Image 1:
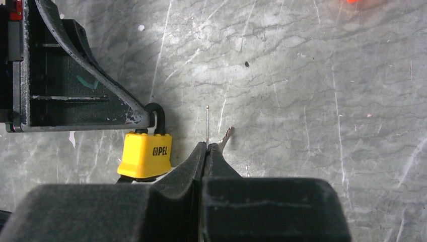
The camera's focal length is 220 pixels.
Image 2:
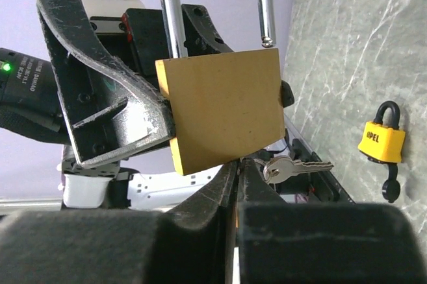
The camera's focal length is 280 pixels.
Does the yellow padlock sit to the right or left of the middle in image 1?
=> left
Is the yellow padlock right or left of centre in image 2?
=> right
